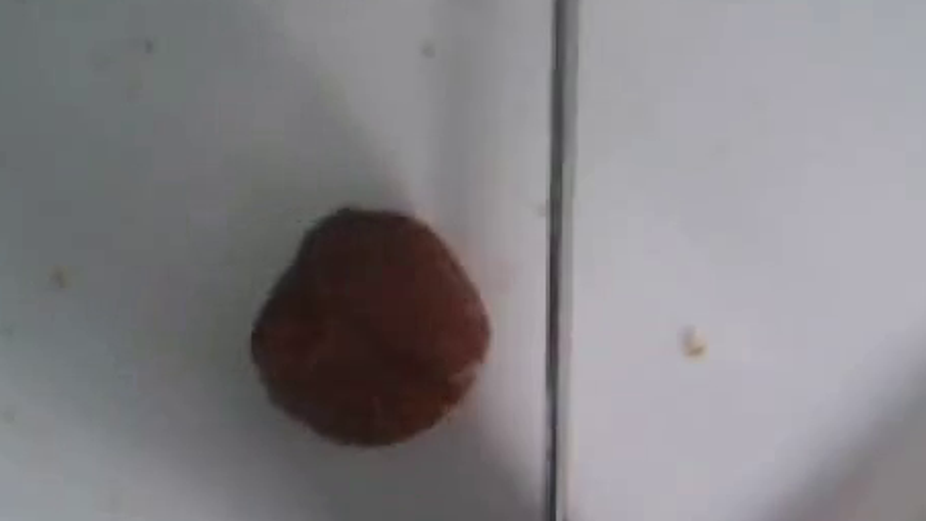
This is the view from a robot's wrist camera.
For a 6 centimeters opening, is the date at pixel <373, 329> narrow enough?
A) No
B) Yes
B
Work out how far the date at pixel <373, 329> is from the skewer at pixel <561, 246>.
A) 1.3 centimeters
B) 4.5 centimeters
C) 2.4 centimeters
C
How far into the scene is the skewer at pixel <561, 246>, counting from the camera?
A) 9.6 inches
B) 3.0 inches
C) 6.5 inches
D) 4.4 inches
D
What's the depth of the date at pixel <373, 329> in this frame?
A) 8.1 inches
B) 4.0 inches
B
